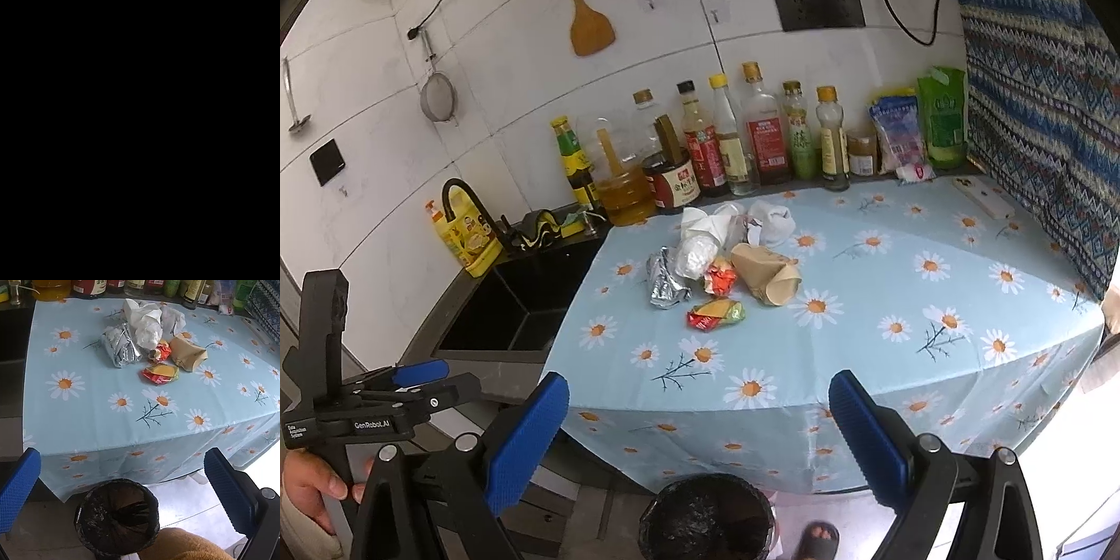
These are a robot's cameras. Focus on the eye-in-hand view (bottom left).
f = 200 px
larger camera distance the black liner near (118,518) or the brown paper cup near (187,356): the black liner
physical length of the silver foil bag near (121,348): 8.0 centimetres
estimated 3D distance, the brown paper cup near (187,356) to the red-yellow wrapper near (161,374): 7.9 centimetres
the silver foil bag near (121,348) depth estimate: 35.9 centimetres
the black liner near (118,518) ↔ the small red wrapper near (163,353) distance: 58.2 centimetres
